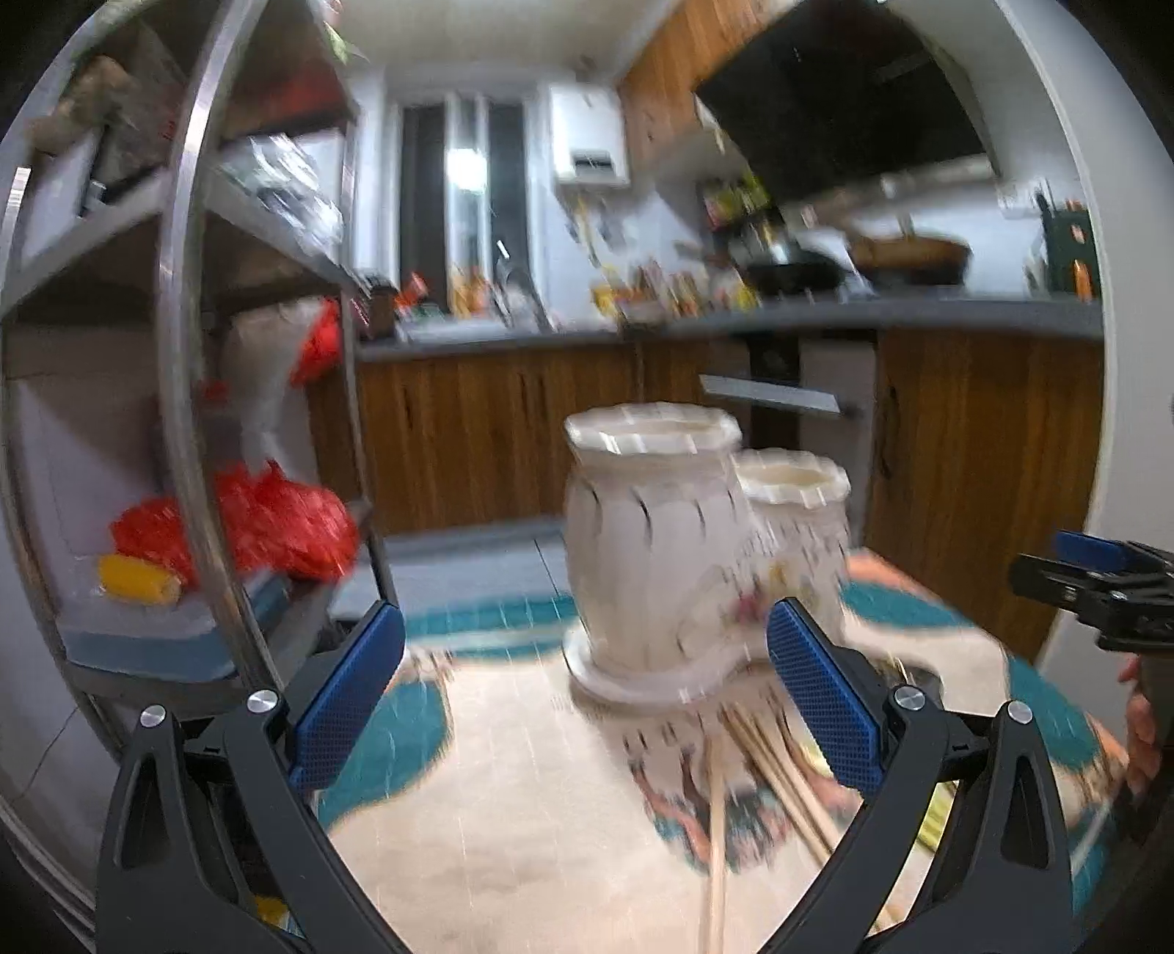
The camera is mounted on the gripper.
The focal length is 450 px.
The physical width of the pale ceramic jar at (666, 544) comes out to 95 millimetres.
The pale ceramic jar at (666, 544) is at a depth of 186 millimetres.
